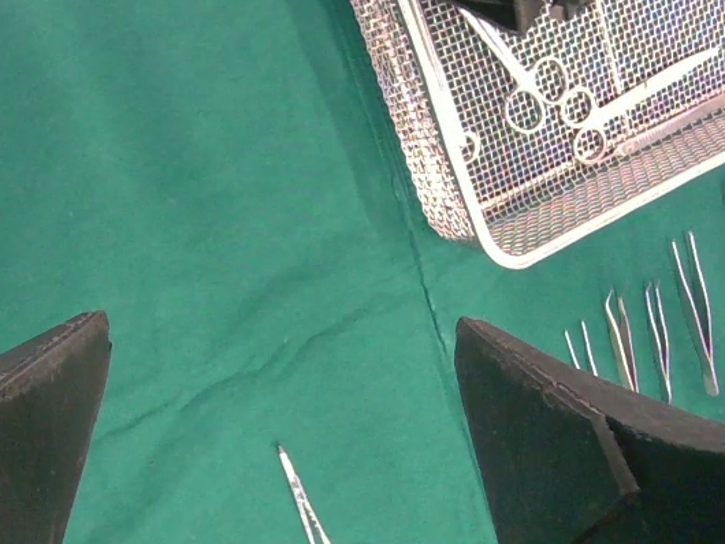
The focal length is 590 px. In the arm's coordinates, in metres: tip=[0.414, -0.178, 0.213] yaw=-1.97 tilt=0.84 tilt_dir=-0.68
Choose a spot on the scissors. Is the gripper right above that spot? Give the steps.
Scissors: pixel (590, 141)
Going straight down, the gripper lands at: (184, 263)
Gap right in the picture: about 0.273 m
Gap up in the picture: about 0.077 m
Picture right, in the arm's axes = (cos(yaw), sin(yaw)) = (cos(-1.97), sin(-1.97)) = (-0.389, -0.921)
Picture up, in the arm's axes = (-sin(yaw), cos(yaw)) = (0.921, -0.389)
Move = gap right * picture right + gap up * picture up = 0.273 * (-0.389, -0.921) + 0.077 * (0.921, -0.389) = (-0.035, -0.281) m
Goal = tip + move = (0.414, -0.178) + (-0.035, -0.281) = (0.379, -0.459) m
Length of the move = sqrt((-0.035)^2 + (-0.281)^2) = 0.283 m
Lined up (within 0.02 m)? 0.283 >= 0.02, so no
